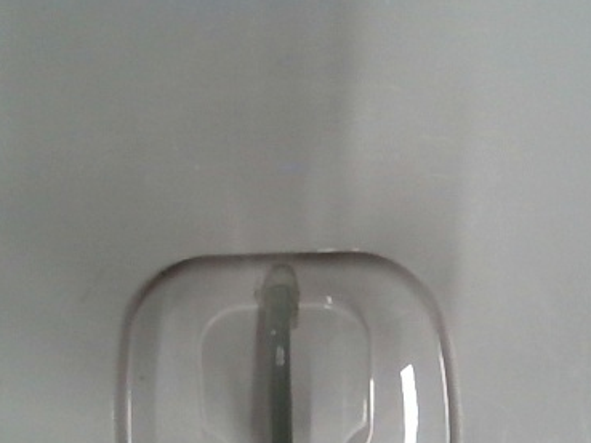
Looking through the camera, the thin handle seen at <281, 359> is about 167 mm away.
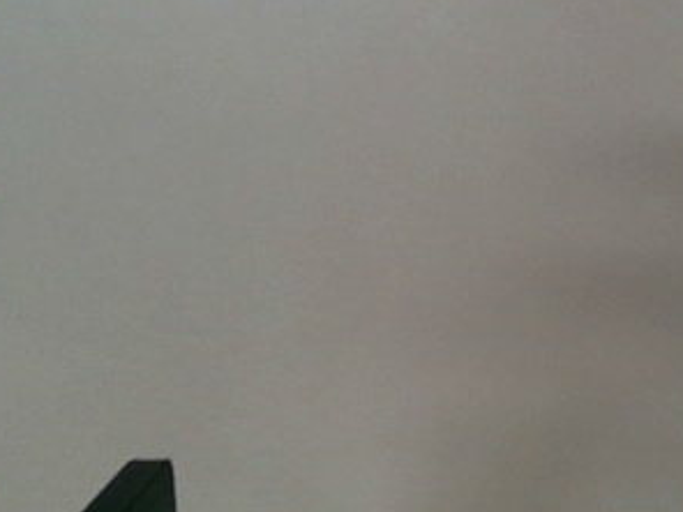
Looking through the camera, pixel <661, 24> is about 581 mm away.
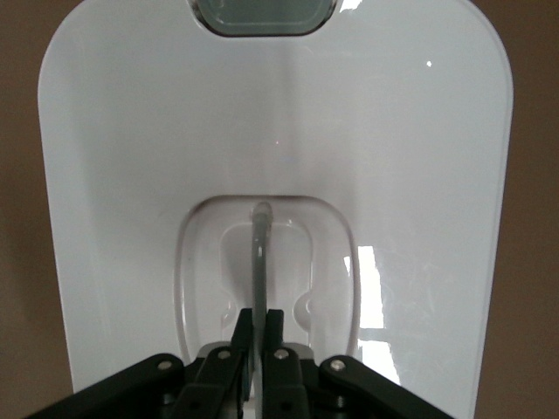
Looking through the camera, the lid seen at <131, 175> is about 202 mm away.
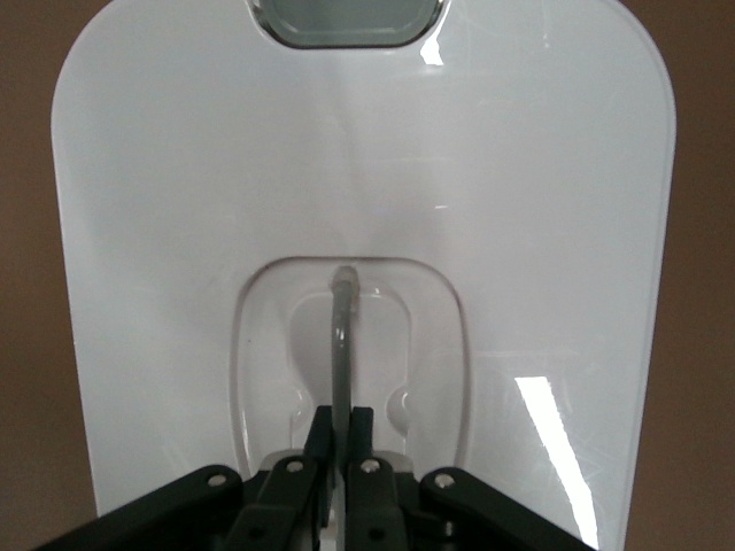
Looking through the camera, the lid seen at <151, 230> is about 167 mm away.
